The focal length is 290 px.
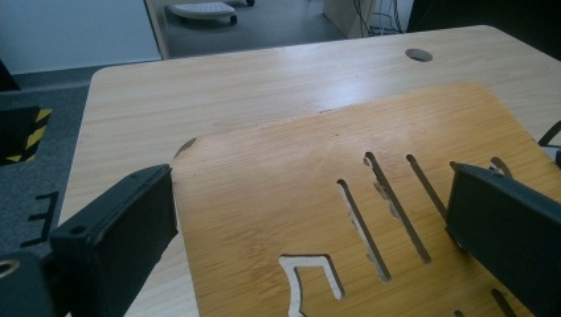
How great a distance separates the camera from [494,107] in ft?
0.370

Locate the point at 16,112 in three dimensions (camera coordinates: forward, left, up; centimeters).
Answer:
(125.7, 116.9, 20.0)

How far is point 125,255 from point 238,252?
0.028m

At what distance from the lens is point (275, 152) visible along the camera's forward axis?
0.303 ft

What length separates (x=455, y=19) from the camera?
1.400 metres

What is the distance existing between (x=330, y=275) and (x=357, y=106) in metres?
0.059

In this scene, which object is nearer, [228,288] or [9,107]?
[228,288]

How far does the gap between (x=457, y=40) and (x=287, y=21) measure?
5.372ft

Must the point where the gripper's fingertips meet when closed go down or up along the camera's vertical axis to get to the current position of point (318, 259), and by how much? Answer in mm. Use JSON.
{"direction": "down", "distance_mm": 21}

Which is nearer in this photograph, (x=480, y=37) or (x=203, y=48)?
(x=480, y=37)

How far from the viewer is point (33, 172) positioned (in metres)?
1.051

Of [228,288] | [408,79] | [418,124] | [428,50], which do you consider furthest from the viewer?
[428,50]

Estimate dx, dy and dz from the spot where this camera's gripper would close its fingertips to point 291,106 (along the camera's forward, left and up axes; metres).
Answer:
(0.291, -0.005, 0.081)

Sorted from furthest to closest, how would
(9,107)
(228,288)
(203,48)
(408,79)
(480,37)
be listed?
1. (203,48)
2. (9,107)
3. (480,37)
4. (408,79)
5. (228,288)

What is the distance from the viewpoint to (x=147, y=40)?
1405mm

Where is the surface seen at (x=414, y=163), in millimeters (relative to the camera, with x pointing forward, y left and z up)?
(97, -45, -2)

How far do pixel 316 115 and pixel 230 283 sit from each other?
0.197 ft

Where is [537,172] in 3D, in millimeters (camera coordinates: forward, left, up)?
(100, -90, -5)

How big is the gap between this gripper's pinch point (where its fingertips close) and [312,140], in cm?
2.2

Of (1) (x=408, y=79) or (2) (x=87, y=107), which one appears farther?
(1) (x=408, y=79)

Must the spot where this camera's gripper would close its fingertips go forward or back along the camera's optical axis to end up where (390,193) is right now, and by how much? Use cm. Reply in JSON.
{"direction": "back", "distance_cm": 2.3}

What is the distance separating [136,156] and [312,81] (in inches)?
10.79

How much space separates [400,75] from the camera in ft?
1.548

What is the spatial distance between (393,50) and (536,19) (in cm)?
109.1

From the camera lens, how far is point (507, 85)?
46.6 centimetres

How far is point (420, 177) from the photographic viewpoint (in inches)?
3.71

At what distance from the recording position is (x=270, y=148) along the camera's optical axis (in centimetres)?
9.3
